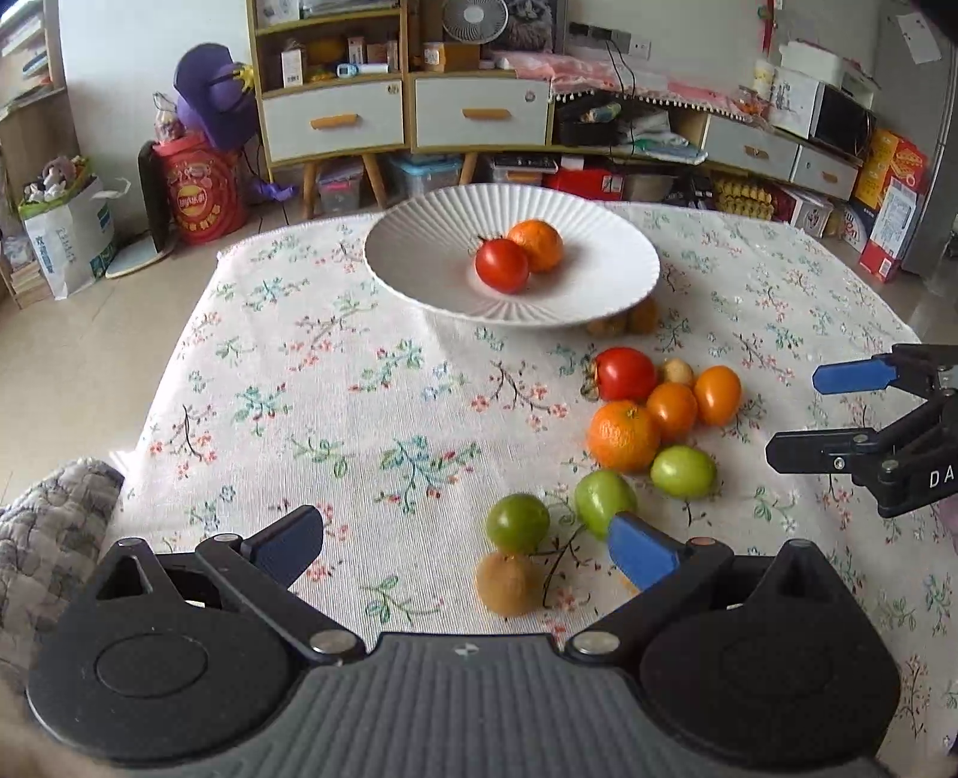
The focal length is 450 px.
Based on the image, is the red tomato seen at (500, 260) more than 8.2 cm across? no
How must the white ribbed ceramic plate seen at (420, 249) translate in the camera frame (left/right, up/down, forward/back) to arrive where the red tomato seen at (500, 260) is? right: 5.7 cm, down: 2.0 cm, back: 3.3 cm
